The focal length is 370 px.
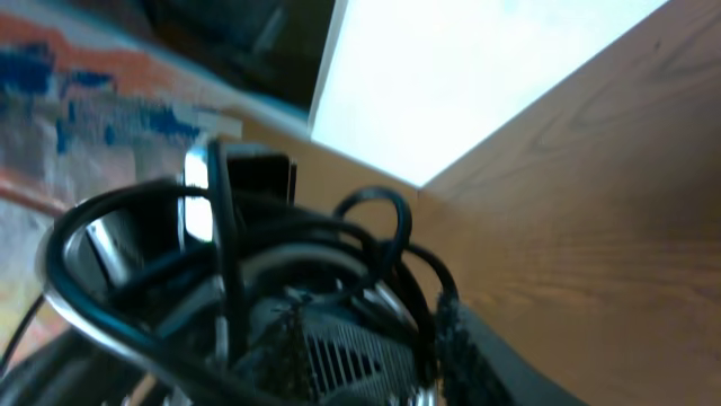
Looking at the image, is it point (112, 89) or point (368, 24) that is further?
point (112, 89)

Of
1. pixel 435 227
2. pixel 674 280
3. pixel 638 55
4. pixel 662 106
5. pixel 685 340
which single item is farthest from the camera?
pixel 435 227

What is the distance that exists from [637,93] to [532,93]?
0.719ft

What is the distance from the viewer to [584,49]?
19.84 inches

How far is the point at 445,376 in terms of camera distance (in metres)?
0.07

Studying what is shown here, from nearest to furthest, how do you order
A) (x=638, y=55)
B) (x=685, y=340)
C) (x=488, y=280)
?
(x=685, y=340) < (x=638, y=55) < (x=488, y=280)

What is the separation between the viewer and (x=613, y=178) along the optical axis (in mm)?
382

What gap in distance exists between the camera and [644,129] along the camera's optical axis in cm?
36.8

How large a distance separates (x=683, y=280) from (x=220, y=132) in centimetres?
97.1

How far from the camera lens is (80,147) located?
88.9 centimetres

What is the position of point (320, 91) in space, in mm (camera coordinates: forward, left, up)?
(833, 84, 249)

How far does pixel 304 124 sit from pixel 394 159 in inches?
10.92

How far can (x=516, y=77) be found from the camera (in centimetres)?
59.2

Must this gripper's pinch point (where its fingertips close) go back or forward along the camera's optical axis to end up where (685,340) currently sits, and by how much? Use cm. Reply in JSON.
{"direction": "forward", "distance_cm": 16.4}

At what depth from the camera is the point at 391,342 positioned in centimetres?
12.8

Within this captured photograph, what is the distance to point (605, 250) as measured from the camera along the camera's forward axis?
1.162ft

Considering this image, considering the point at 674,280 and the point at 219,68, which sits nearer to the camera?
the point at 674,280

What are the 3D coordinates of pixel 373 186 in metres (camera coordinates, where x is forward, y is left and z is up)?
(1.044, -0.046, 0.042)

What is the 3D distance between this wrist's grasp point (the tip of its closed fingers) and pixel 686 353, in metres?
0.29

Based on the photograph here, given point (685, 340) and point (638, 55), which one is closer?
point (685, 340)

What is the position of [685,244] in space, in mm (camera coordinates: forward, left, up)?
(285, -258, -34)

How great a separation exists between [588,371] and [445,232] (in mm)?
443

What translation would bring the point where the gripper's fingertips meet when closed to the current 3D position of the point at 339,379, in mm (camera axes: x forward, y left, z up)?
(40, 6, -31)

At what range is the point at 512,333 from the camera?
17.18 inches

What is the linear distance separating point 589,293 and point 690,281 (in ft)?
0.29

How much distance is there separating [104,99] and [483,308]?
1.01 metres

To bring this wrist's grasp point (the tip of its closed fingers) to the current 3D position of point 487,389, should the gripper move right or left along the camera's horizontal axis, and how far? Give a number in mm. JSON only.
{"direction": "right", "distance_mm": 22}
